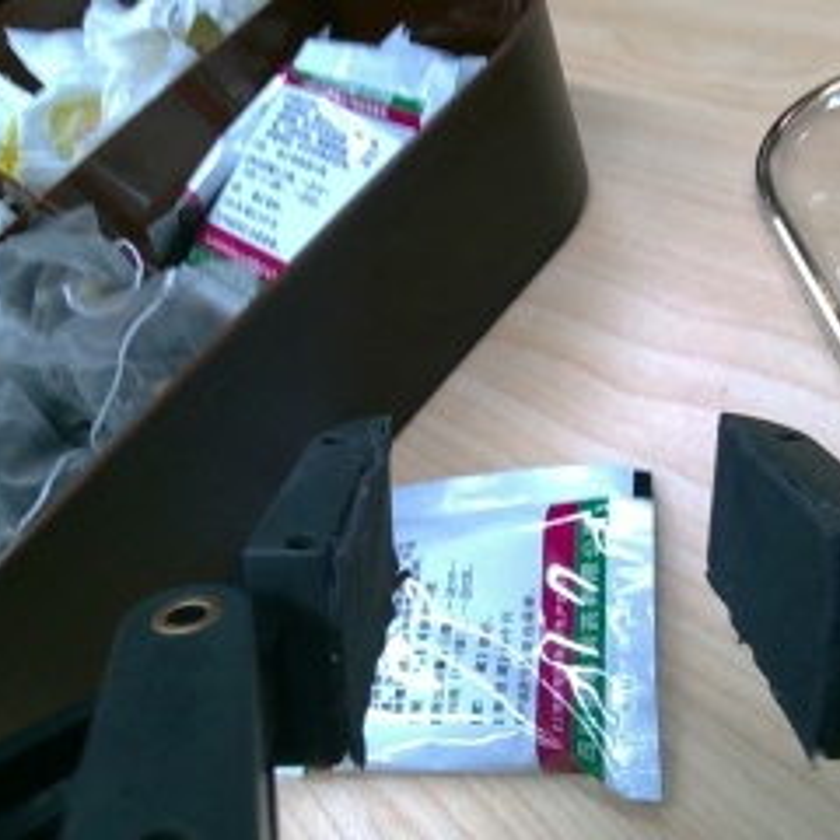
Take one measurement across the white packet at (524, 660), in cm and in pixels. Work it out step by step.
Real size ≈ 6.5 cm
Opposite edges: (512, 773), (547, 467)
Size in pixels = √((547 − 512)² + (773 − 467)²) = 308 px
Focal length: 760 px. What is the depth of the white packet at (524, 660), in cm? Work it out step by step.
Depth = focal length × real size ÷ size in pixels = 760 × 6.5 ÷ 308 = 16.0 cm
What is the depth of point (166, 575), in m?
0.165
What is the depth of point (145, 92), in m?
0.264
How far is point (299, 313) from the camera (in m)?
0.162
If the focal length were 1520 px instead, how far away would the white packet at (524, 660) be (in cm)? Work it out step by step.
Depth = focal length × real size ÷ size in pixels = 1520 × 6.5 ÷ 308 = 32.1 cm
